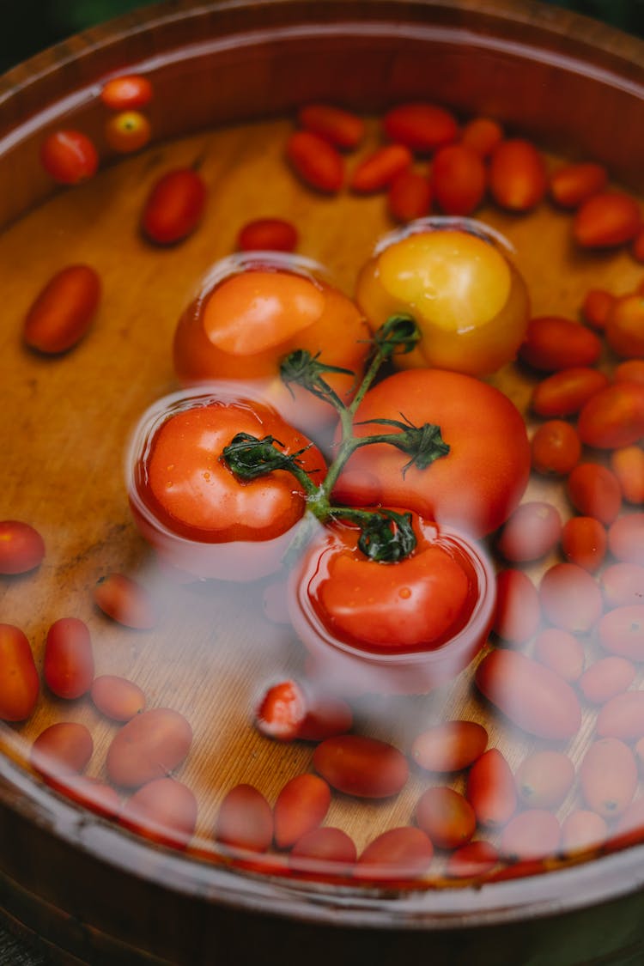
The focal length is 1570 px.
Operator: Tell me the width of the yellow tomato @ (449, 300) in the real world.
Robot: 5.8 centimeters
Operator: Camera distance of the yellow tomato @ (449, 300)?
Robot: 52.7 centimeters
